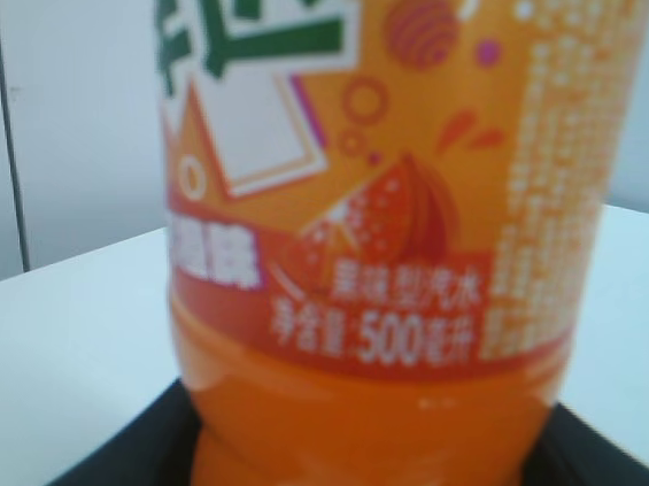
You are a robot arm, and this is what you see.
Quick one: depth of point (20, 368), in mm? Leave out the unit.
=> 269
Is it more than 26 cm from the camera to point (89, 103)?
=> yep
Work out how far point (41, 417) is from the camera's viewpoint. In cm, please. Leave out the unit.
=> 24.3
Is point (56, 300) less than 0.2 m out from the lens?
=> nope
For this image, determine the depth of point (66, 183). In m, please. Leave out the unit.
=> 0.434
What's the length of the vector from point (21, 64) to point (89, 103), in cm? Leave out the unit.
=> 5.4
